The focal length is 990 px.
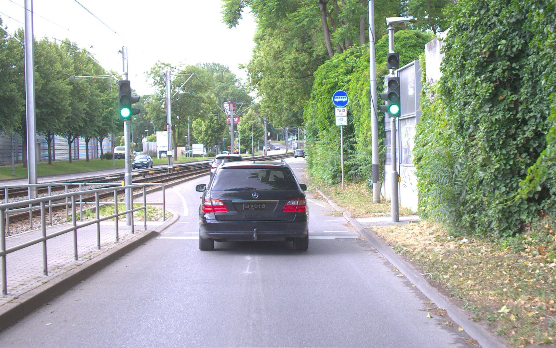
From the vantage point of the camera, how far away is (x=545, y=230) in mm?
12618

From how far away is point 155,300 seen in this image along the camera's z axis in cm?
1084

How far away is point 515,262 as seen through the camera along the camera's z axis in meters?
11.9

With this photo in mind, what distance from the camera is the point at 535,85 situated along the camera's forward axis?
1280 centimetres

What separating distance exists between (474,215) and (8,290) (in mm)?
6994

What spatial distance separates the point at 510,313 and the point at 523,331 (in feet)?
2.58

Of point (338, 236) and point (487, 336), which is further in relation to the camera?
point (338, 236)

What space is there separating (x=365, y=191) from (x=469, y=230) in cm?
1825

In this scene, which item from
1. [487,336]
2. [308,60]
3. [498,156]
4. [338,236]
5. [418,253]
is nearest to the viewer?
[487,336]

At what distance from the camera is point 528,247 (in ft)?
40.5

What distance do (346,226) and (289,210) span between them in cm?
775

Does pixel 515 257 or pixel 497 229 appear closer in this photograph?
pixel 515 257

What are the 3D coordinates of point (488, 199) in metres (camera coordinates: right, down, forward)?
(2.99, 0.40, 13.91)

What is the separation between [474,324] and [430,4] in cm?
3618

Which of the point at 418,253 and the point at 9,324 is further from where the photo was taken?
the point at 418,253

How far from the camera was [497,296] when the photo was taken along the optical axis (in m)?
9.79

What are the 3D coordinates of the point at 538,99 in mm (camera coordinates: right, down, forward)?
(3389, -905, 12835)

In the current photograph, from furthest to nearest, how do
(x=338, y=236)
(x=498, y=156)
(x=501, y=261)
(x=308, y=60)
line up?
1. (x=308, y=60)
2. (x=338, y=236)
3. (x=498, y=156)
4. (x=501, y=261)

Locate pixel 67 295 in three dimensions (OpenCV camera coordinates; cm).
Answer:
(-226, 134, 1074)

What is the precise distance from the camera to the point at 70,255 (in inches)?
570

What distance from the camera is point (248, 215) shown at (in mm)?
14826

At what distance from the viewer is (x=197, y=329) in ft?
29.6

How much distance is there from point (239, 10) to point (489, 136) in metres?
35.7
